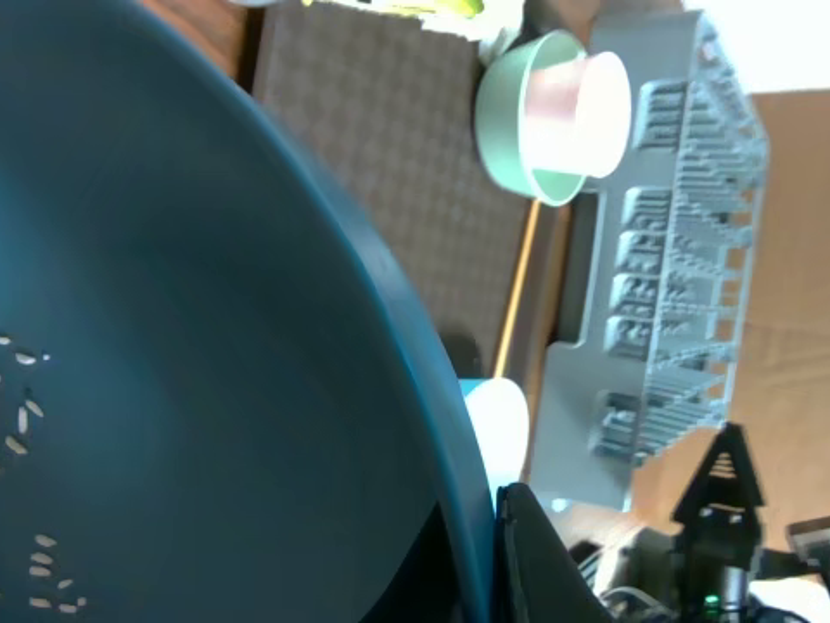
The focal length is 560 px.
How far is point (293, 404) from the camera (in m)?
0.118
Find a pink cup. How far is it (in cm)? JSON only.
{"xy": [576, 92], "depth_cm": 33.9}
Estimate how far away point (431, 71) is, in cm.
35.1
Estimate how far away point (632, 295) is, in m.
0.520
